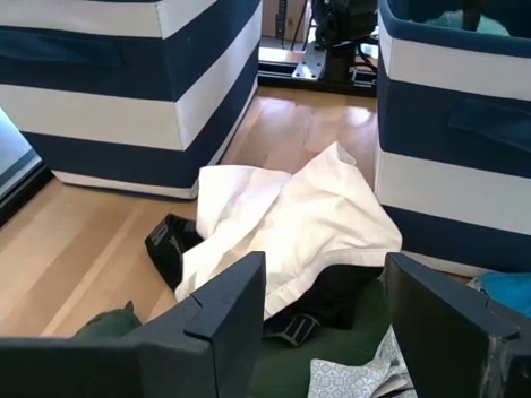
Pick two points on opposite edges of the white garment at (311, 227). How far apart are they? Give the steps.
True span: about 18.5 cm
Opposite edges: (186, 252), (385, 214)
Span in pixels = sqrt((385 - 186)^2 + (252 - 214)^2) = 203 px
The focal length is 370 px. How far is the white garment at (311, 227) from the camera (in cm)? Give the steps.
Depth = focal length * true span / span in pixels = 370 * 18.5 / 203 = 33.7 cm
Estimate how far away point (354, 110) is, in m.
0.677
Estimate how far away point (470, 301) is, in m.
0.072
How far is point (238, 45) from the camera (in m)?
0.515
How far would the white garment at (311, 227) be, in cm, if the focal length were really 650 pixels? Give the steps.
Depth = focal length * true span / span in pixels = 650 * 18.5 / 203 = 59.2 cm
